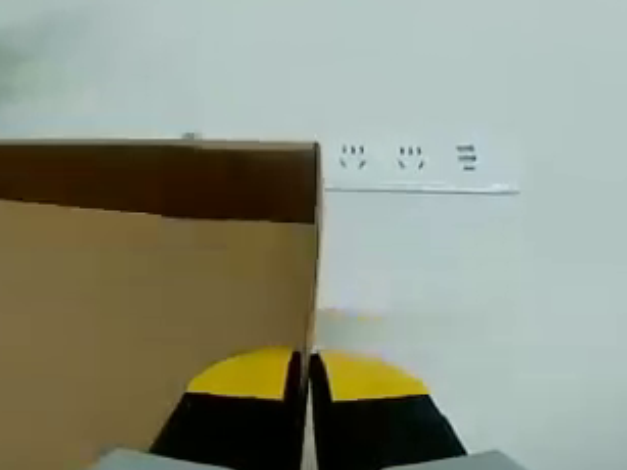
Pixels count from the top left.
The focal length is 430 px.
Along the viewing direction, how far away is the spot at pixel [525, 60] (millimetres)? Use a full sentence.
The depth of the spot at pixel [525, 60] is 346mm.

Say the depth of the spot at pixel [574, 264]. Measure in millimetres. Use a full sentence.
The spot at pixel [574, 264] has a depth from the camera of 235mm.

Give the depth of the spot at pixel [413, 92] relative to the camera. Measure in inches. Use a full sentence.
The distance between the lens and the spot at pixel [413, 92] is 13.0in.

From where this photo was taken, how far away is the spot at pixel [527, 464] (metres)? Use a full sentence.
The spot at pixel [527, 464] is at a depth of 0.179m.

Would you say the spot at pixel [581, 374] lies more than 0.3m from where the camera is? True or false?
false

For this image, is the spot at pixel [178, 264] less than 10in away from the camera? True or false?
true

